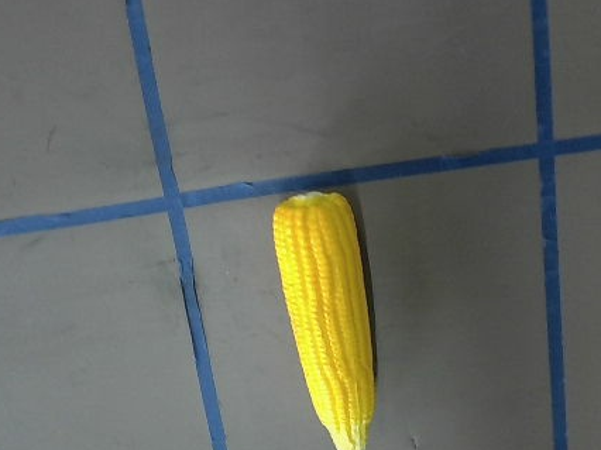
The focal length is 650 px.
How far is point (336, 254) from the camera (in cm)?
38.5
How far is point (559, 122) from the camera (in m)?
0.405
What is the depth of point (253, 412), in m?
0.461
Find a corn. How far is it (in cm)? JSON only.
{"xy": [315, 232], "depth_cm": 38.1}
